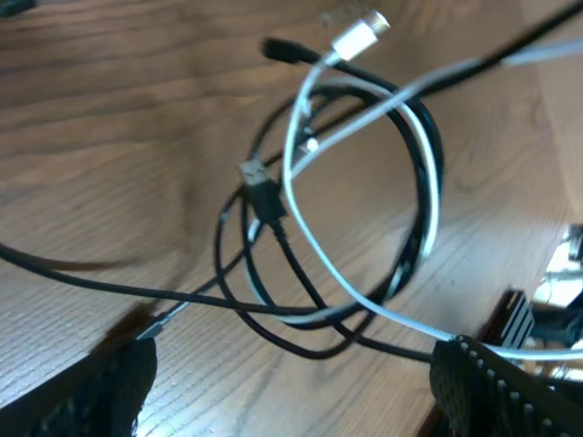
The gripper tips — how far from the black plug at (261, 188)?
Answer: 11.3cm
